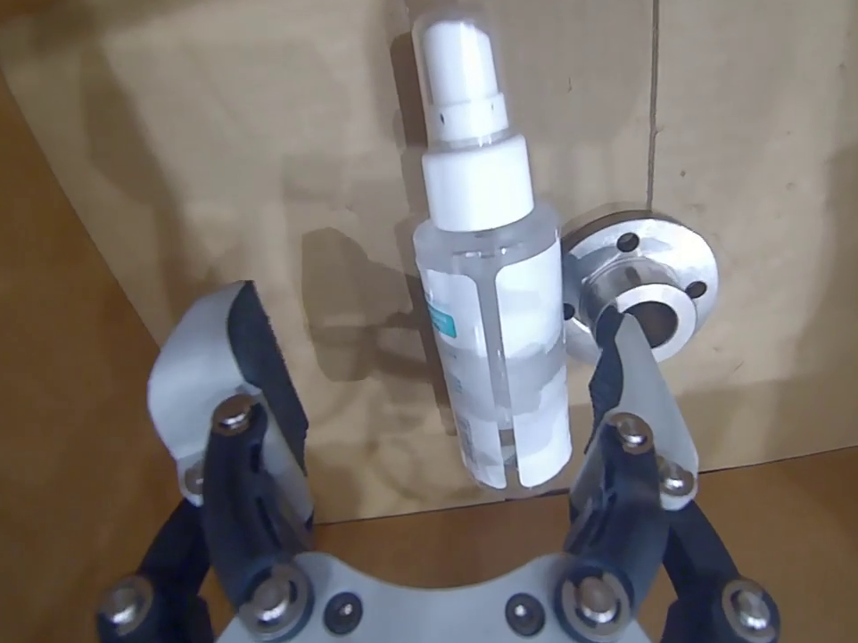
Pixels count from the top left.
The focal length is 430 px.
In terms of width, is the white spray bottle larger than 2.1 inches? No.
Given that the white spray bottle won't move, must the round metal flange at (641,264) go left or right to reach it? Left.
